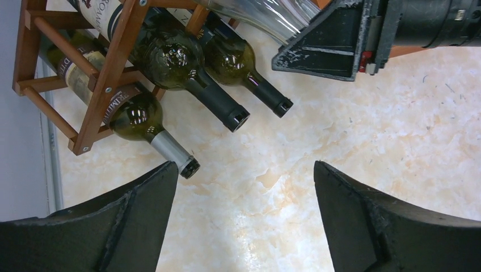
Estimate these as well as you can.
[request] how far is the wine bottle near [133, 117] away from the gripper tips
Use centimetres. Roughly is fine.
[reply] 23 centimetres.
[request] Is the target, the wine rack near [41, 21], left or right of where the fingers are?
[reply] Left.
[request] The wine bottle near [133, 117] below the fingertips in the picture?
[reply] No.
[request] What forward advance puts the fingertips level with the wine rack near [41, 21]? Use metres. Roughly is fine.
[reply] 0.19 metres.
